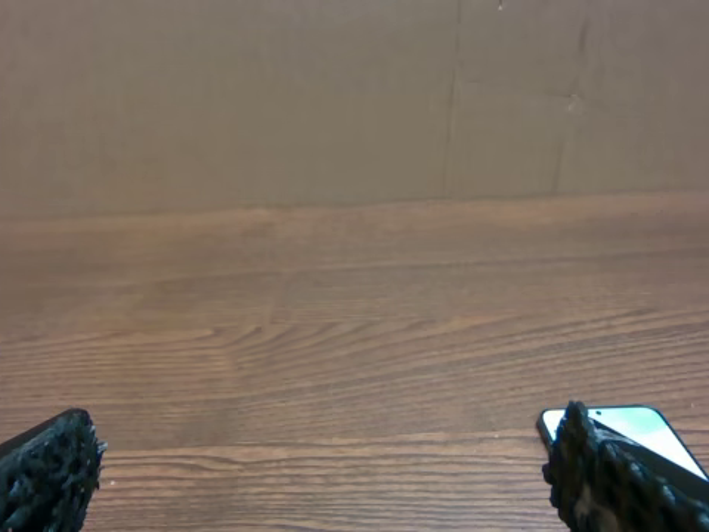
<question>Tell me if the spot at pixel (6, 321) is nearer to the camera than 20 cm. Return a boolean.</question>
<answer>False</answer>
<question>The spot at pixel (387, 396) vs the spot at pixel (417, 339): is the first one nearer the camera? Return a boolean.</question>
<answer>True</answer>
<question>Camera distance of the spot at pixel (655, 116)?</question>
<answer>Around 59.8 cm.</answer>
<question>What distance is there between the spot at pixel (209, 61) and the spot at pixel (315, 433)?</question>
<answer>Looks like 42.7 cm.</answer>
